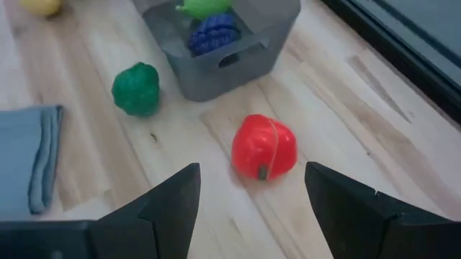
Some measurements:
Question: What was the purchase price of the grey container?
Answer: The price of the container cannot be determined from the photo.

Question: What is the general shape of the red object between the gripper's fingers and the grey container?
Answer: Roughly round

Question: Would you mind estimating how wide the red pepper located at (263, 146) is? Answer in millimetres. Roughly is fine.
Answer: around 57 millimeters

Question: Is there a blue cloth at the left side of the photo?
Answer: Yes, a blue cloth is visible at the left side.

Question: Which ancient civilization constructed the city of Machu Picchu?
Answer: The Inca civilization

